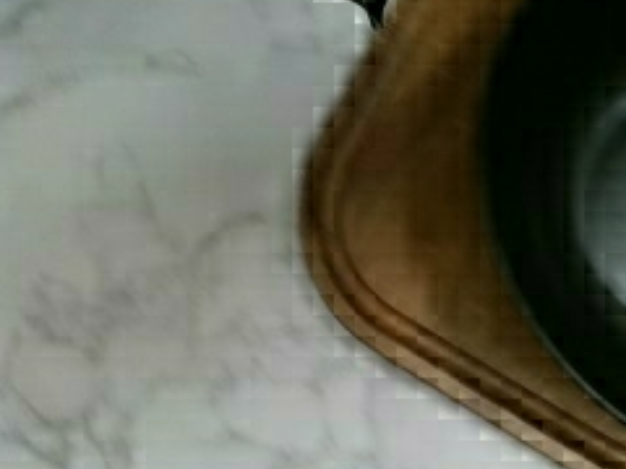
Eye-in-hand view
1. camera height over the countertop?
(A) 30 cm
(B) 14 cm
(A)
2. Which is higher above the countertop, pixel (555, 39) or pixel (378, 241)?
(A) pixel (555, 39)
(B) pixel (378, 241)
(A)
